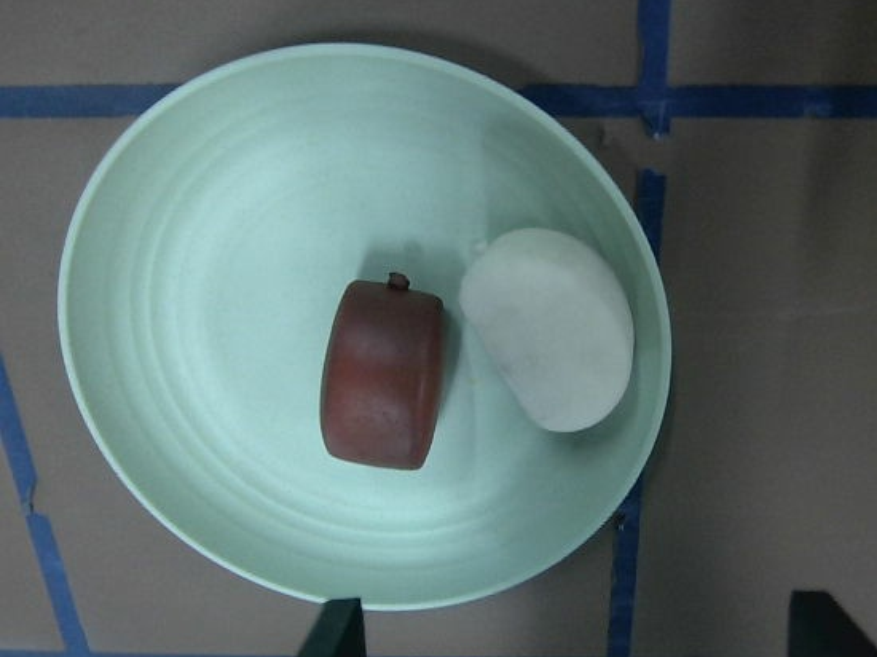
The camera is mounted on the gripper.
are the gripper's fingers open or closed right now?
the gripper is open, with its two fingers spread wide apart.
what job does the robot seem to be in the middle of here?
it looks like it's picking up or placing bun-like items on a plate.
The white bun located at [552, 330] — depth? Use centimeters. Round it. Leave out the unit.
22
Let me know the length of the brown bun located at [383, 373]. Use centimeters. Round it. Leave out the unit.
6
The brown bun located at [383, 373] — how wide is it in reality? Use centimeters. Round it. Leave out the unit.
4
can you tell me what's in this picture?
a pale green plate holds a reddish-brown barrel-shaped item and a smooth white rounded one, on a brown surface marked with blue tape.
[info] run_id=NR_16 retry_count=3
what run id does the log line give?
the run id is NR_16.
